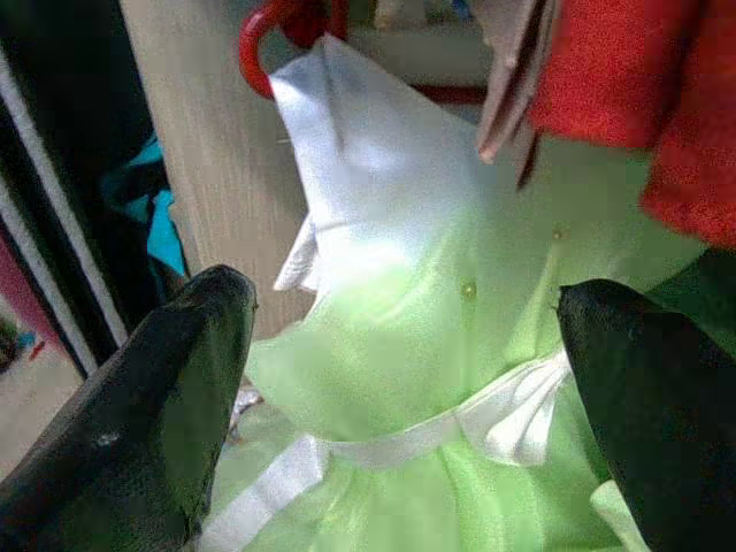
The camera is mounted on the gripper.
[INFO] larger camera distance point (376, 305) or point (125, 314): Point (125, 314).
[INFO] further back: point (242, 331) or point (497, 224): Point (497, 224).
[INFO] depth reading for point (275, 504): 30.4 cm.
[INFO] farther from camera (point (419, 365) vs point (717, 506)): Point (419, 365).
